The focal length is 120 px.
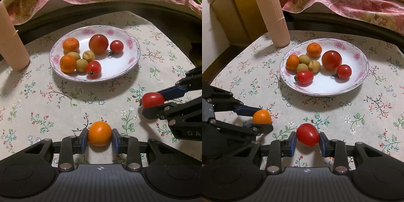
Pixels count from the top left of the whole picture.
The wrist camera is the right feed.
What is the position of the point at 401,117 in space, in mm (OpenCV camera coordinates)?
(181, 28, 154)

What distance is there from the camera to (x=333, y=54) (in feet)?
0.681

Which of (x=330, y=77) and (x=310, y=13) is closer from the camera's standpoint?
(x=330, y=77)

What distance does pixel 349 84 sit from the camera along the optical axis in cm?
19.7

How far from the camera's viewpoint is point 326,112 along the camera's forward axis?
19.6 cm

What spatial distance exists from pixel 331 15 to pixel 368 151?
347 millimetres

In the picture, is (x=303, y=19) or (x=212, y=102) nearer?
(x=212, y=102)

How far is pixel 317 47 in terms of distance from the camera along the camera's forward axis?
0.245m

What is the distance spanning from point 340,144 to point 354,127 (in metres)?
0.099

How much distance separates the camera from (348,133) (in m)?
0.168

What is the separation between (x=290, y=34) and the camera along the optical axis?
362 millimetres

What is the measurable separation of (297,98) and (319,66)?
0.254ft

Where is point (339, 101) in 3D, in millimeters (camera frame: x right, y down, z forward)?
(65, 1, 200)

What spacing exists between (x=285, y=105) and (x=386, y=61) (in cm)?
27.0

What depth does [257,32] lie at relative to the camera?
645 mm

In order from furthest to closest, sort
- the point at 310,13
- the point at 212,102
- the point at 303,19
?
the point at 303,19 > the point at 310,13 > the point at 212,102

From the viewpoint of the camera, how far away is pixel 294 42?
0.339 m
